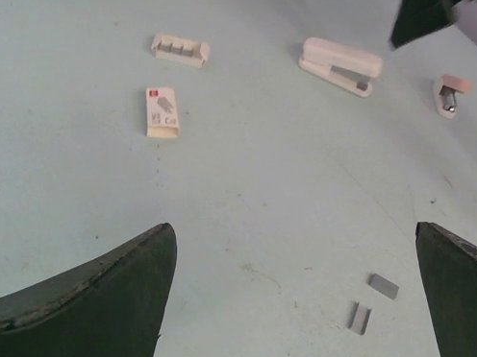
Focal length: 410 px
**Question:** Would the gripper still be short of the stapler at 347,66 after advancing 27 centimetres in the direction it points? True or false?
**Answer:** True

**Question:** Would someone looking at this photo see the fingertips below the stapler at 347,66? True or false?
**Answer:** True

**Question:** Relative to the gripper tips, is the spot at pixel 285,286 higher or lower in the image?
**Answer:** Lower

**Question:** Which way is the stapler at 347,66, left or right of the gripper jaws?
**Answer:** Right

